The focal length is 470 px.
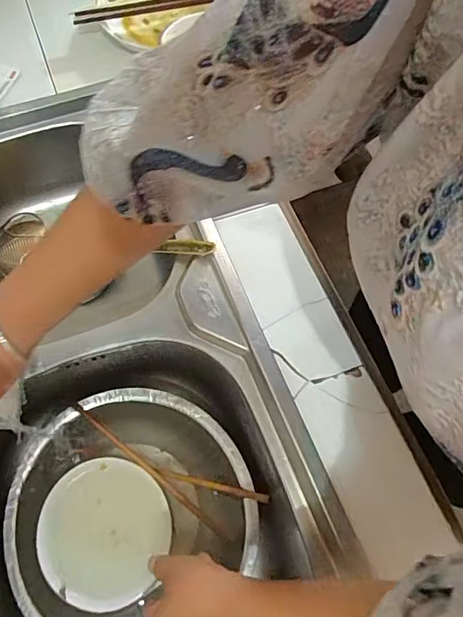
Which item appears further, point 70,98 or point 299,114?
point 70,98

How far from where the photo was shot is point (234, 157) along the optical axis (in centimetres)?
30.2

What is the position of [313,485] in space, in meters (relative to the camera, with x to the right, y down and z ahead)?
(0.076, 0.169, 0.497)

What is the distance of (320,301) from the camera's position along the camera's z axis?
55.6 centimetres

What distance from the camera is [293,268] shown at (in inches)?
21.87

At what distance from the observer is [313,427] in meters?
0.512

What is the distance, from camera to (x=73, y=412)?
1.902 ft

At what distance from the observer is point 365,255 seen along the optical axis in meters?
0.347

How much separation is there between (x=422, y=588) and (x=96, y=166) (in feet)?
1.132

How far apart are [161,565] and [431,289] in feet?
1.250

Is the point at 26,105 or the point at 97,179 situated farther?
the point at 26,105

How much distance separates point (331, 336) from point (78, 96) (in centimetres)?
44.9

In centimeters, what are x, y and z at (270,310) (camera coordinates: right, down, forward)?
(4.0, 0.0, 54.3)

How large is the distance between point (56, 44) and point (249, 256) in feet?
1.785

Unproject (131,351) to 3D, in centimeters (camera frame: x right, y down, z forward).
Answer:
(-12.0, 4.9, 55.4)

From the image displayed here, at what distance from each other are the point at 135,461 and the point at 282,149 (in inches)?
17.33

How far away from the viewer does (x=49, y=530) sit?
544 millimetres

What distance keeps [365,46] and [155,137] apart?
13.9 centimetres

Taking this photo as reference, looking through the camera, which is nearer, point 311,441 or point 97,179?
point 97,179

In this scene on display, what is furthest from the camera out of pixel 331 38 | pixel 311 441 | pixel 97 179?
pixel 311 441

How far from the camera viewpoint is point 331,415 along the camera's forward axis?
1.684 ft

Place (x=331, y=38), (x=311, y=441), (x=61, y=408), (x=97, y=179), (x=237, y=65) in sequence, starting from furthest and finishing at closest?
(x=61, y=408) → (x=311, y=441) → (x=97, y=179) → (x=237, y=65) → (x=331, y=38)

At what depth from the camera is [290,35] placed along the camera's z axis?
23.7cm
